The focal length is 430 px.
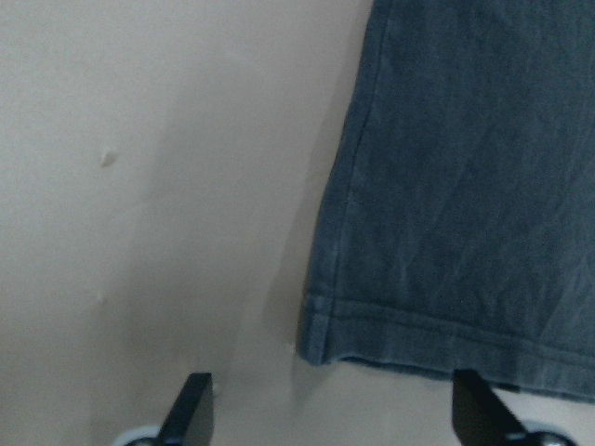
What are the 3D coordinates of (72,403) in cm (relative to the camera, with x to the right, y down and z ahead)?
(-8.7, 6.8, 16.5)

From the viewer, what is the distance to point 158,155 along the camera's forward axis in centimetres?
17.8

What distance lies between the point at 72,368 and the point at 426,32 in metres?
0.24

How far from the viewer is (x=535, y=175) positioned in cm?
29.0

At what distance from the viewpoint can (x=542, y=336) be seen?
0.30m

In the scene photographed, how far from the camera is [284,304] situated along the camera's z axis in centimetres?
20.2

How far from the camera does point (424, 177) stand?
0.795 ft

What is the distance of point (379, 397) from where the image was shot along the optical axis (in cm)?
23.2

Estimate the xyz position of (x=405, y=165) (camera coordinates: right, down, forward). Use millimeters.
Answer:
(59, -32, 235)

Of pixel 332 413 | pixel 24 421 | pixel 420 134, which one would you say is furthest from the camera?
pixel 420 134

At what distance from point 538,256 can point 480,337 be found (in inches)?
3.03

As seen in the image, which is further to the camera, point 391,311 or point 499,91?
point 499,91

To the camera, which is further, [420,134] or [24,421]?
[420,134]

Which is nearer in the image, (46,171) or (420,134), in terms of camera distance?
(46,171)

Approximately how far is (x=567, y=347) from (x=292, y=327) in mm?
230

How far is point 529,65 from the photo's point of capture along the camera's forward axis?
11.01 inches

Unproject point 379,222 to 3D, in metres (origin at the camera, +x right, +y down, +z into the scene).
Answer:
(0.043, -0.002, 0.225)

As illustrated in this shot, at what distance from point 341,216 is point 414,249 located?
52 millimetres

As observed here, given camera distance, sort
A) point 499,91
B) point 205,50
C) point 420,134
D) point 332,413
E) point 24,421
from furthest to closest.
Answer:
point 499,91 → point 420,134 → point 332,413 → point 205,50 → point 24,421

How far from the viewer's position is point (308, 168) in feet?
0.68

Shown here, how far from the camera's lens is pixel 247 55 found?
0.19 m

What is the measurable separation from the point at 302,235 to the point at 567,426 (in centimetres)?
27.9

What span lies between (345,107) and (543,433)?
0.16 meters
